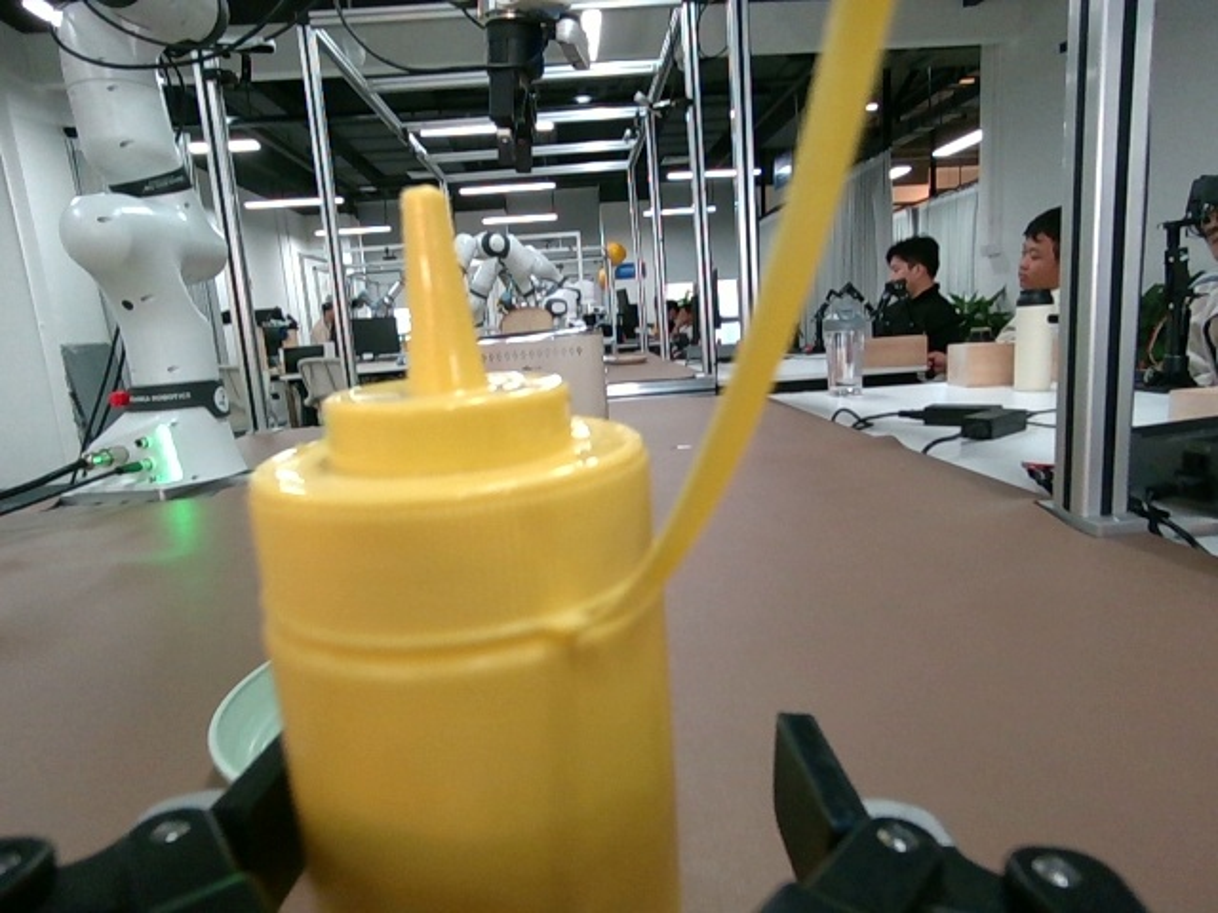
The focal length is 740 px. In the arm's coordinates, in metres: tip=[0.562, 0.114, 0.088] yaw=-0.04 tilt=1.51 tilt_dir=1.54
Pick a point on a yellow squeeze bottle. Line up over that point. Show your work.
Yellow squeeze bottle: at (467, 628)
Spot straight below the gripper: below the image
Gap right in the image ≈ -0.003 m
Gap up in the image ≈ -0.065 m (measured parallel to the ground, though from here the point appears above the landing spot)
Image right, in the arm's axes = (cos(yaw), sin(yaw)) = (cos(-0.04), sin(-0.04)) = (0.999, -0.040)
Image up, in the arm's axes = (-sin(yaw), cos(yaw)) = (0.040, 0.999)
Move = gap right · image right + gap up · image up = -0.003 · (0.999, -0.040) + (-0.065) · (0.040, 0.999) = (-0.006, -0.065) m
Goal = tip + move = (0.562, 0.114) + (-0.006, -0.065) = (0.556, 0.049) m
Distance to move = √((-0.006)² + (-0.065)²) = 0.065 m
Lined up already (within 0.02 m)? 0.065 ≥ 0.02, so no
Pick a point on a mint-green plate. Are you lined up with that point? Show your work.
Mint-green plate: at (238, 723)
Spot straight below the gripper: below the image
Gap right in the image ≈ -0.161 m
Gap up in the image ≈ 0.151 m
Image right, in the arm's axes = (cos(yaw), sin(yaw)) = (cos(-0.04), sin(-0.04)) = (0.999, -0.040)
Image up, in the arm's axes = (-sin(yaw), cos(yaw)) = (0.040, 0.999)
Move = gap right · image right + gap up · image up = -0.161 · (0.999, -0.040) + 0.151 · (0.040, 0.999) = (-0.155, 0.157) m
Goal = tip + move = (0.562, 0.114) + (-0.155, 0.157) = (0.407, 0.271) m
Distance to move = √((-0.155)² + 0.157²) = 0.221 m
Lined up (within 0.02 m)? 0.221 ≥ 0.02, so no
